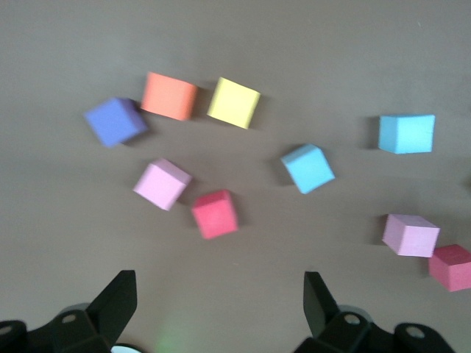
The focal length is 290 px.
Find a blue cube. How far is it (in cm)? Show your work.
Location: (307, 167)
Endpoints: (291, 177), (325, 158)
Size in the image = √((325 - 291)² + (177 - 158)²) = 39 px
Real size ≈ 6.5 cm
Depth = focal length × real size / size in the image = 290 × 6.5 / 39 = 48.3 cm
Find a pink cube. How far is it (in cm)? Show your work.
Location: (163, 182)
Endpoints: (150, 201), (174, 165)
Size in the image = √((174 - 150)² + (201 - 165)²) = 43 px
Real size ≈ 7.8 cm
Depth = focal length × real size / size in the image = 290 × 7.8 / 43 = 52.6 cm
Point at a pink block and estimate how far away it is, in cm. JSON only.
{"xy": [411, 235], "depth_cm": 51.5}
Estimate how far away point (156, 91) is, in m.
0.448
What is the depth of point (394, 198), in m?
0.562
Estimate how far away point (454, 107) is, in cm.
51.8
